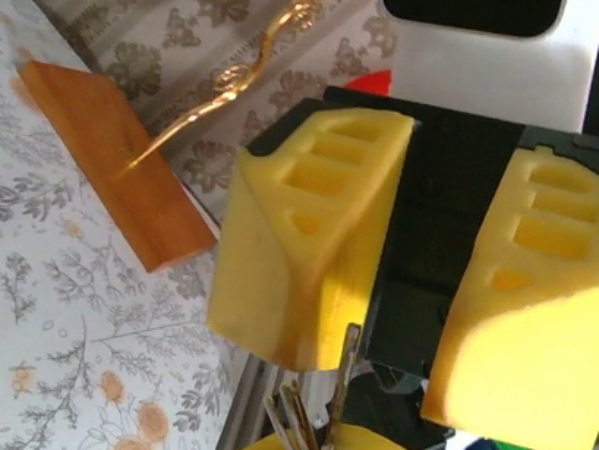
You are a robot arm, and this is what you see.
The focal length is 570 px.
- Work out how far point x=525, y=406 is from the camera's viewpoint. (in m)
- The scene depth at point x=525, y=406 is 0.075 m.
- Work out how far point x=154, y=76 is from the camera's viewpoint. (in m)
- The scene depth at point x=154, y=76 is 0.681 m.
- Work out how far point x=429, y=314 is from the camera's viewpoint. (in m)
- The scene depth at point x=429, y=314 is 0.144 m.
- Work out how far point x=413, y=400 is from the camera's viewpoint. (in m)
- The scene depth at point x=413, y=400 is 0.402 m.
